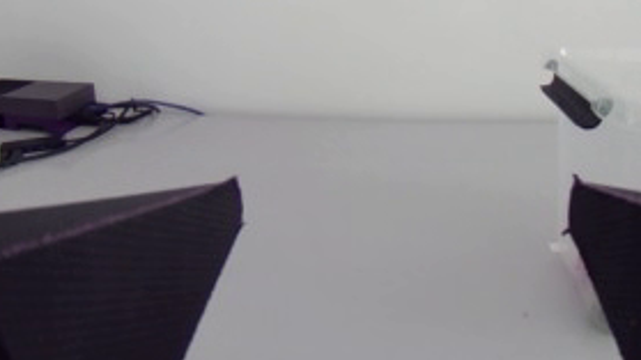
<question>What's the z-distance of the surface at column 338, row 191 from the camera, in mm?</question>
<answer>577mm</answer>
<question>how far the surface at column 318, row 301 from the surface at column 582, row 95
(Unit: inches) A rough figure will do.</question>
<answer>10in</answer>
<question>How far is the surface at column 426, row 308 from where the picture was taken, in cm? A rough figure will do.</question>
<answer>38cm</answer>
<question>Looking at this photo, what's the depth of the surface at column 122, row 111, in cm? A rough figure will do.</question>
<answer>82cm</answer>
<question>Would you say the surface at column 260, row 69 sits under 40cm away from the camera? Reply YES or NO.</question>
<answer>NO</answer>
